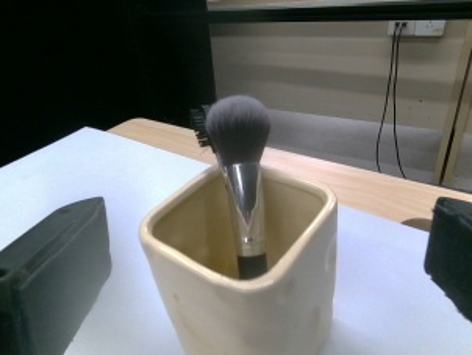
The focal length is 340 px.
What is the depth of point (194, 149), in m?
0.512
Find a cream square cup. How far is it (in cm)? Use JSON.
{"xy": [252, 324], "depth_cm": 14.1}
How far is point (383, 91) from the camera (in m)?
1.290
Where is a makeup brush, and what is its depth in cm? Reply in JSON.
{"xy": [238, 119], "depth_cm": 17.8}
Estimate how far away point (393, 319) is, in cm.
22.6
